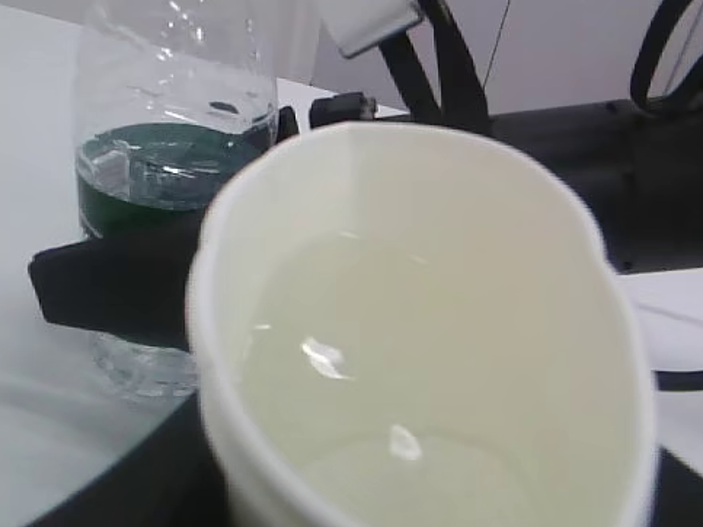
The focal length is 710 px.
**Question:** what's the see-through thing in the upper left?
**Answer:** a clear container with a dark green band

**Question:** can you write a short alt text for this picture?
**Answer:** a close-up of a white cup with clear liquid in it, with a clear container and black robot parts behind.

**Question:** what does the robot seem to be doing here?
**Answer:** handling drinks, maybe pouring or moving a cup

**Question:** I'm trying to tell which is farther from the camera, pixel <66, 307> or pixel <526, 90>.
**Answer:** pixel <526, 90>

